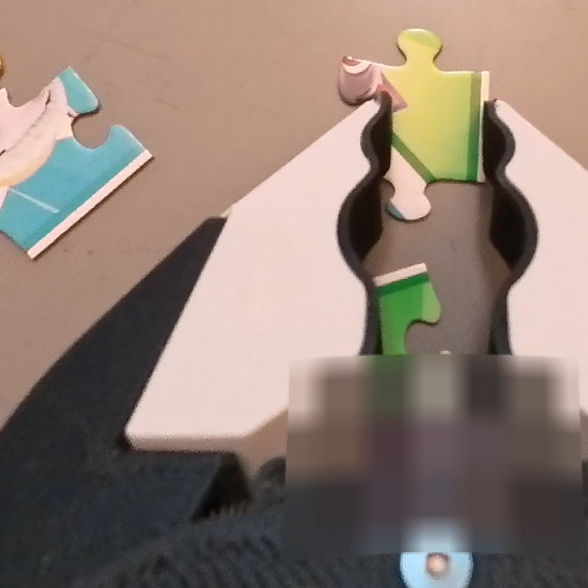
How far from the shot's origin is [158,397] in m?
0.077

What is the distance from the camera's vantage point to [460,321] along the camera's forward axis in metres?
0.151

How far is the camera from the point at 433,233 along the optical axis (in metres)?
0.150

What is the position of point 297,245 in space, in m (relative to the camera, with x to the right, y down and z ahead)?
(0.001, -0.008, 0.092)

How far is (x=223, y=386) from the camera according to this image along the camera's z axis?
0.251 ft

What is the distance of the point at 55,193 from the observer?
0.168 meters

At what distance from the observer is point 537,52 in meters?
0.138

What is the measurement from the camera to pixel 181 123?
0.160 meters

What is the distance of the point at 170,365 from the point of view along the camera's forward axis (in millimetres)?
80

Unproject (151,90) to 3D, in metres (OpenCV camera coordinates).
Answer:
(-0.037, -0.055, 0.161)

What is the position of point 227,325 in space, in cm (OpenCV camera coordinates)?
(-0.7, 0.3, 8.3)

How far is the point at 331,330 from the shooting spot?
7.9 centimetres
